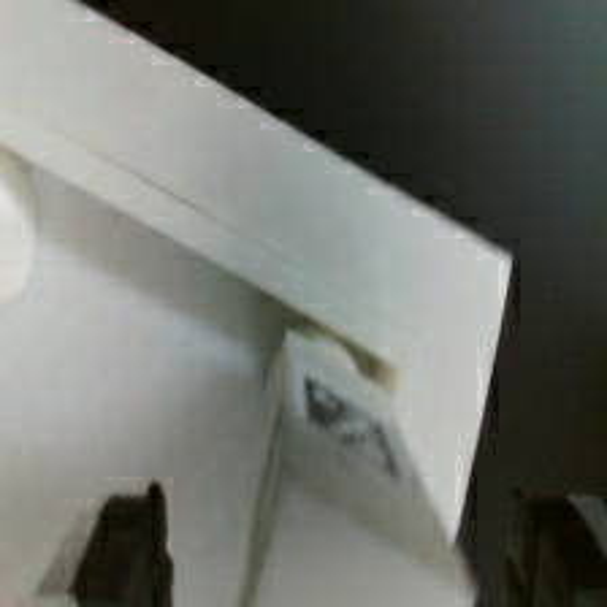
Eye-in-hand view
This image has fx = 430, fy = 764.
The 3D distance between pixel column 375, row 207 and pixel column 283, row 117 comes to 4.3 cm.
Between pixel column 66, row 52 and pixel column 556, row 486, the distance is 18.1 cm.
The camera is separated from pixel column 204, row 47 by 14.3 cm.
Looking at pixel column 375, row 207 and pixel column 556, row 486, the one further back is pixel column 556, row 486.
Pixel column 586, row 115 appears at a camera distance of 15.3 cm.
